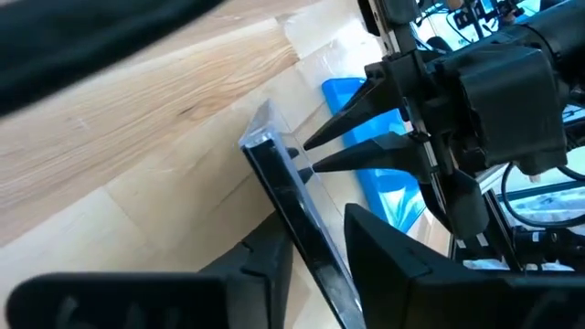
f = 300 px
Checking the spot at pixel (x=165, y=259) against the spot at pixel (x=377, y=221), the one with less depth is the spot at pixel (x=377, y=221).
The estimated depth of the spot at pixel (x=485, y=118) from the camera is 14.3 cm.
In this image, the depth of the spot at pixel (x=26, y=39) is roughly 12.9 cm.
